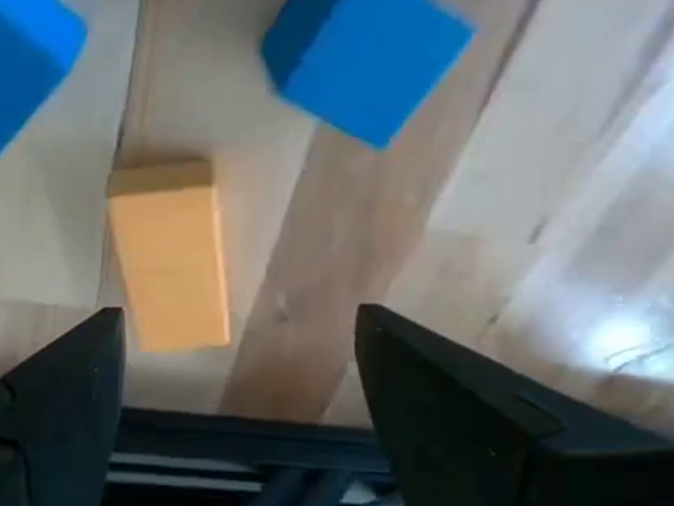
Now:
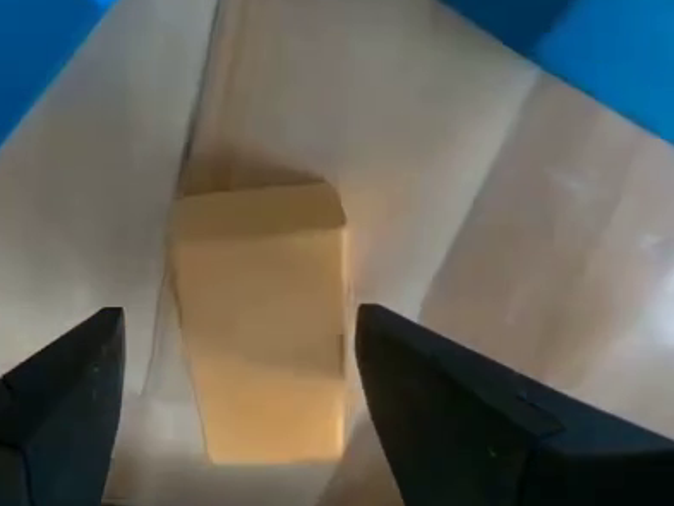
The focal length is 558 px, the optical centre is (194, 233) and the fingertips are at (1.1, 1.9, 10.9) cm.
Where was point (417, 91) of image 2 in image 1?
[257, 103]
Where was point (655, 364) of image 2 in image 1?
[433, 278]
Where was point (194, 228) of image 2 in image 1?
[123, 188]
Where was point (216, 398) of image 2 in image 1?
[144, 307]
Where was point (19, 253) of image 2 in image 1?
[10, 209]
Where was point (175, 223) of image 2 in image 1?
[112, 188]
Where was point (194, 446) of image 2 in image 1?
[130, 341]
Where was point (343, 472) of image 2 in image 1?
[239, 365]
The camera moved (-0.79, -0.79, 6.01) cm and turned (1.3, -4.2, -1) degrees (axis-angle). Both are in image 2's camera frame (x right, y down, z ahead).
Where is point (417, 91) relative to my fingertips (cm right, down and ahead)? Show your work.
Same point in image 1: (257, 103)
Lens distortion: small
With the camera's turn undone = (257, 103) rotated by (-1.3, 4.2, 1) degrees = (301, 116)
Disparity in x = 301 - 417 = -116 px
Pixels from centre = 301 - 194 = 107 px
Depth = (focal length * move right - pixels from centre * move ahead) / disparity = (558 * (-0.79) - 107 * 6.01) / (-116) = (-440.82 - 643.07) / (-116) = -1083.89 / (-116) = 9.3 cm
Right of the camera = (x - centre x) * depth / focal length = (417 - 194) * 9.3 / 558 = 3.7 cm
Down from the camera = (y - centre y) * depth / focal length = (91 - 233) * 9.3 / 558 = -2.4 cm
Offset = (right, down, depth) - fingertips = (3.7, -2.4, 9.3) - (1.1, 1.9, 10.9) = (2.6, -4.3, -1.6) cm
Would closing now pinch that exact spot? no
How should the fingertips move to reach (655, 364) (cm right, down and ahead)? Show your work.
Same point in image 1: (433, 278)
Lens distortion: small
With the camera's turn undone = (433, 278) rotated by (-1.3, 4.2, 1) degrees = (483, 297)
Disparity in x = 483 - 655 = -172 px
Pixels from centre = 483 - 194 = 289 px
Depth = (focal length * move right - pixels from centre * move ahead) / disparity = (558 * (-0.79) - 289 * 6.01) / (-172) = (-440.82 - 1736.89) / (-172) = -2177.71 / (-172) = 12.7 cm
Right of the camera = (x - centre x) * depth / focal length = (655 - 194) * 12.7 / 558 = 10.5 cm
Down from the camera = (y - centre y) * depth / focal length = (364 - 233) * 12.7 / 558 = 3.0 cm
Offset = (right, down, depth) - fingertips = (10.5, 3.0, 12.7) - (1.1, 1.9, 10.9) = (9.4, 1.1, 1.8) cm
Would closing now pinch that exact spot? no
